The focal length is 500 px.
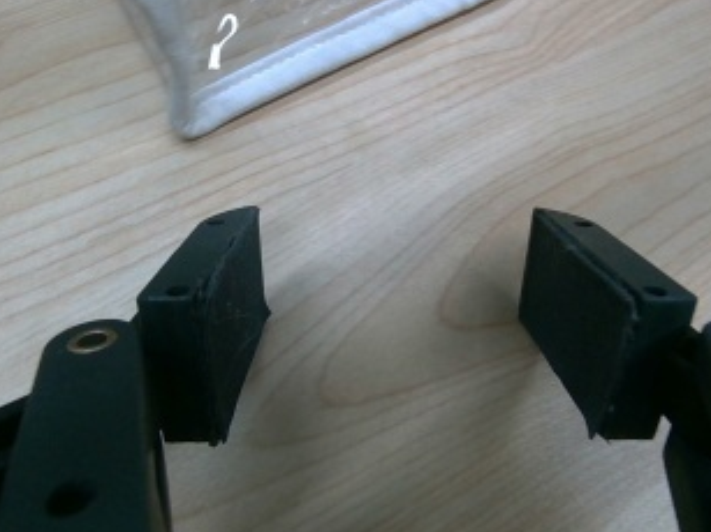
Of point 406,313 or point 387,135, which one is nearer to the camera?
point 406,313

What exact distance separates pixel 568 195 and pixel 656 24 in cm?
7.0

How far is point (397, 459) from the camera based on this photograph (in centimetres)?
9.3

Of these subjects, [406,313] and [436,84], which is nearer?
[406,313]

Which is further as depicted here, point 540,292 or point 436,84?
point 436,84

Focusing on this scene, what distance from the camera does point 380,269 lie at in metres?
0.110

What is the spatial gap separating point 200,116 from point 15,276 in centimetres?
5.6

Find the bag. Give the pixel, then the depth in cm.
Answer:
[223, 93], 13.0 cm

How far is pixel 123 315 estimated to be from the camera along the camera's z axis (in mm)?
105

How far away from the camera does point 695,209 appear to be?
0.117 meters

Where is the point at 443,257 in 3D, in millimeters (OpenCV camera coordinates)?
(19, -2, 111)

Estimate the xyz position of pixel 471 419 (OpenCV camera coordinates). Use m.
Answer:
(0.022, 0.030, 0.096)

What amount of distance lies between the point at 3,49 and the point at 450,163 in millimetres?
125

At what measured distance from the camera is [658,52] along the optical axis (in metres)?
0.139

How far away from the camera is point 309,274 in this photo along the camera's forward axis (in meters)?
0.109

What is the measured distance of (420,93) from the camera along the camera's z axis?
0.132 meters

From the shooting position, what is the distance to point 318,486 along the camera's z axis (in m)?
0.091
